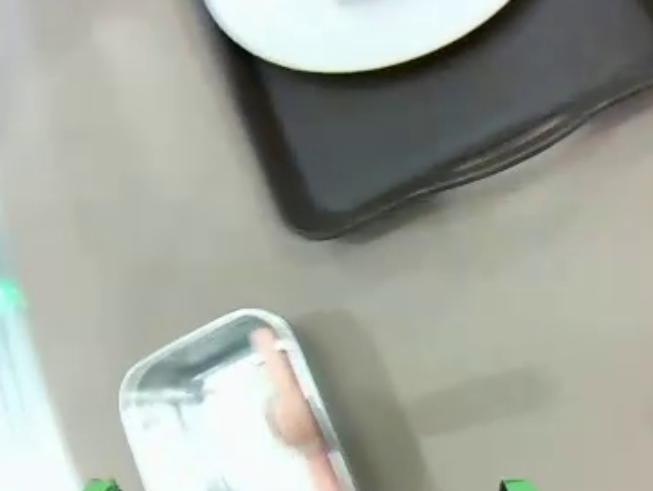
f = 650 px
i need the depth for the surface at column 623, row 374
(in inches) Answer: ~13.2 in
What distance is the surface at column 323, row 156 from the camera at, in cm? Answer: ~42.4 cm
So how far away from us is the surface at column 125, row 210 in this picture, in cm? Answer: ~48.6 cm
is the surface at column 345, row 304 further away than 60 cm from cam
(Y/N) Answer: N
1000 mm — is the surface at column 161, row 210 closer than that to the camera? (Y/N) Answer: Y
